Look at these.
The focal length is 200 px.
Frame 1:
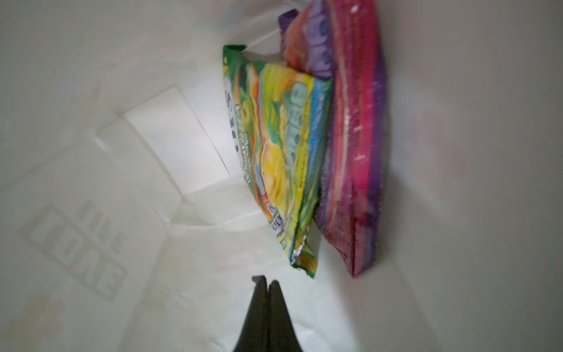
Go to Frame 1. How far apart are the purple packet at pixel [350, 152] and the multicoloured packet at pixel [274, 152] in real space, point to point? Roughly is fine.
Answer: Close to 53 mm.
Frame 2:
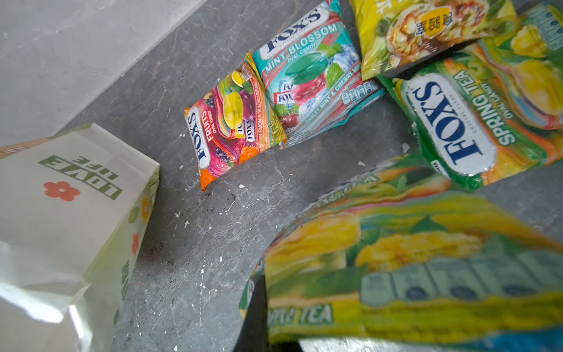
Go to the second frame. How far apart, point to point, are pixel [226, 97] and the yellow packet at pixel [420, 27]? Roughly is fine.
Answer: The distance is about 228 mm.
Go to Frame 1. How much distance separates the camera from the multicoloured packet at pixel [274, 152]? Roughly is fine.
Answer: Depth: 128 mm.
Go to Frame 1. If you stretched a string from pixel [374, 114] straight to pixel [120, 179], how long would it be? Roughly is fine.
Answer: 220 mm or so.
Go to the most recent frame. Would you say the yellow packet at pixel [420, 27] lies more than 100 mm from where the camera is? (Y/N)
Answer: Y
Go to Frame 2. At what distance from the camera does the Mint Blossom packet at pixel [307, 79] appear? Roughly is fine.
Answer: 241 mm.
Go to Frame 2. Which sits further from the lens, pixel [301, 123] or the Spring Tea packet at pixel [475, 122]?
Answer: Pixel [301, 123] is further.
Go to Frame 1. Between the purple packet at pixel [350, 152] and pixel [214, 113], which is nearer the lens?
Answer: Pretty sure it's the purple packet at pixel [350, 152].
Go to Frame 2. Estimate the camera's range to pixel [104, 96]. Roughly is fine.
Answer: Looks like 450 mm.
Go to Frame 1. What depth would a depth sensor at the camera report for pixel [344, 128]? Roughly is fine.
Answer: 83 mm.
